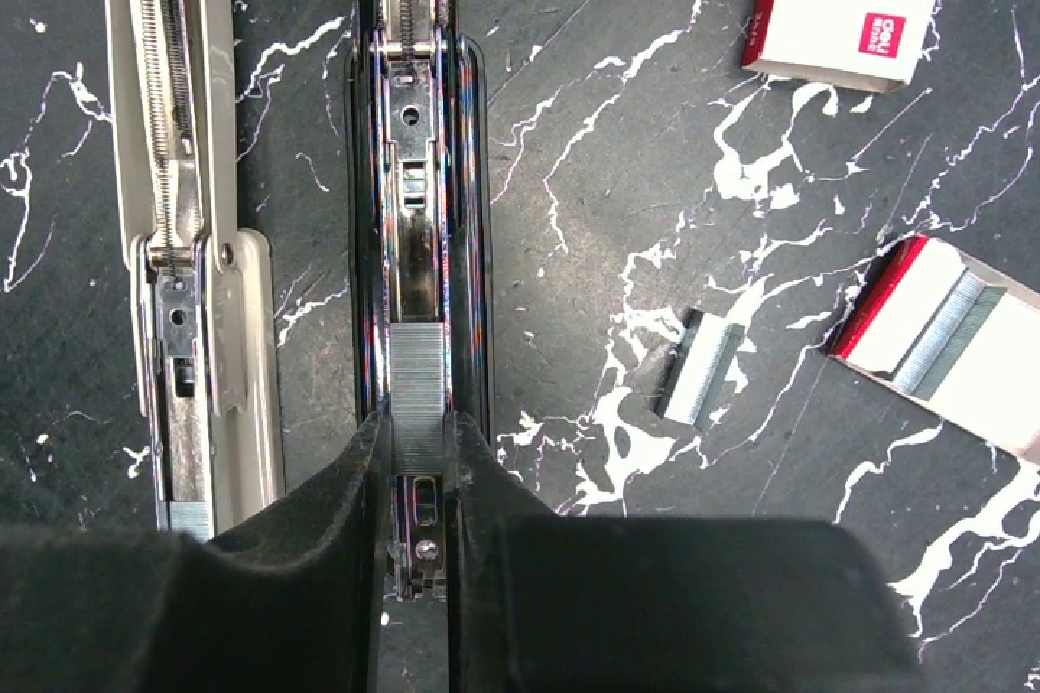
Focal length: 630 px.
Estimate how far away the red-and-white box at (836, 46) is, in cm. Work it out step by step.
True size: about 4.1 cm
Opposite edges: (746, 46), (920, 46)
Size in the image = 920 - 746 = 174 px
Distance = focal length * true size / size in the image = 630 * 4.1 / 174 = 14.8 cm
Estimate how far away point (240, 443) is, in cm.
17.6
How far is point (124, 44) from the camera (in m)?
0.15
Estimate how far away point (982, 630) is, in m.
0.19
